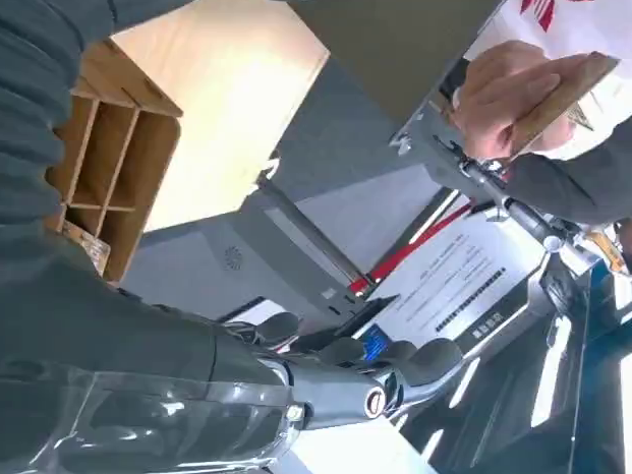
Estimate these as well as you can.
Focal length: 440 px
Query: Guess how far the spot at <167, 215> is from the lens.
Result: Around 26.8 inches
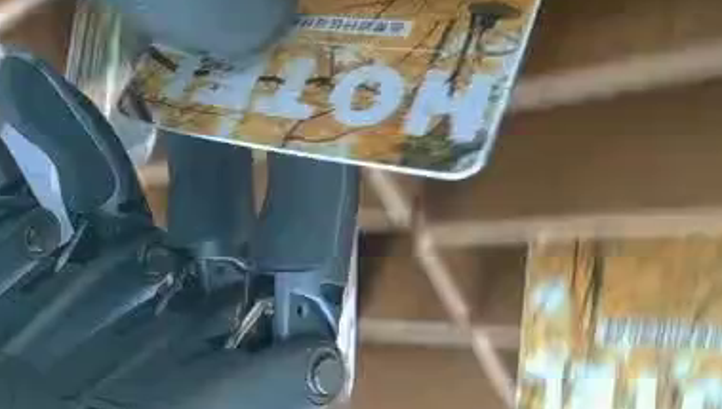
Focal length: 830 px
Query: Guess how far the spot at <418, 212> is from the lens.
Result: Around 7.2 inches
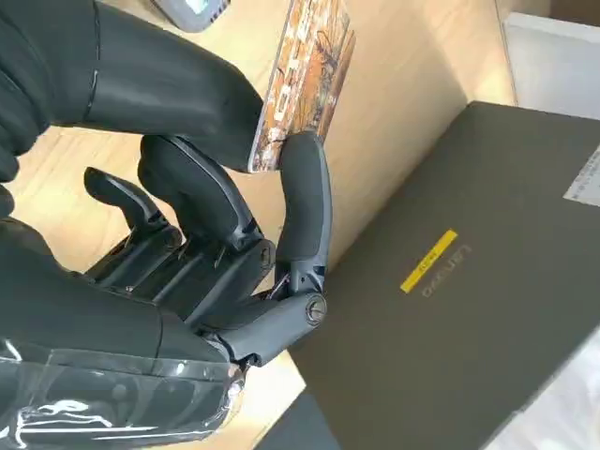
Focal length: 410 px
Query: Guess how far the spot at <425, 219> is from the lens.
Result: Around 16.9 inches
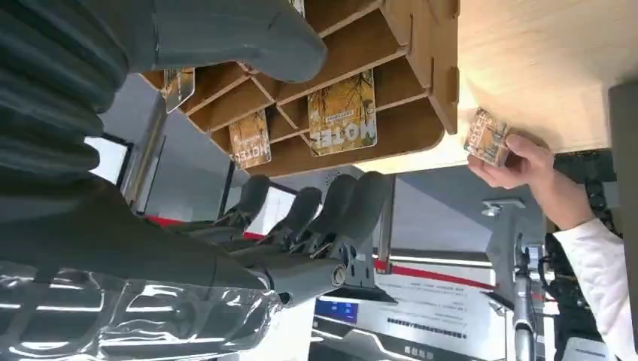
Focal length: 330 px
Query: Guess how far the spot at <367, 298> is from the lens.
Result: Around 53.0 inches
